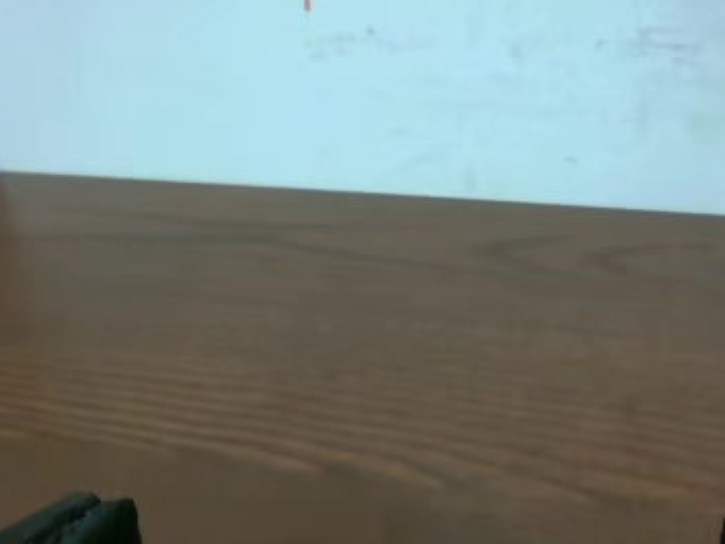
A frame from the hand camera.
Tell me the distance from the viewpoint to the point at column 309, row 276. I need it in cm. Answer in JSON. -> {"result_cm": 50.7}
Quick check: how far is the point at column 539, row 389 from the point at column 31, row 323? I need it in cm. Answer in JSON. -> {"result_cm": 33.6}
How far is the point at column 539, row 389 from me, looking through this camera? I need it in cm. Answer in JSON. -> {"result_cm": 37.8}
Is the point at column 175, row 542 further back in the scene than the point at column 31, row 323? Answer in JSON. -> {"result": false}
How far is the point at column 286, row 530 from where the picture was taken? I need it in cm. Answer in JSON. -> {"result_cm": 30.3}
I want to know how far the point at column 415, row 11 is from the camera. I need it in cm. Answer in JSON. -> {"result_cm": 55.2}
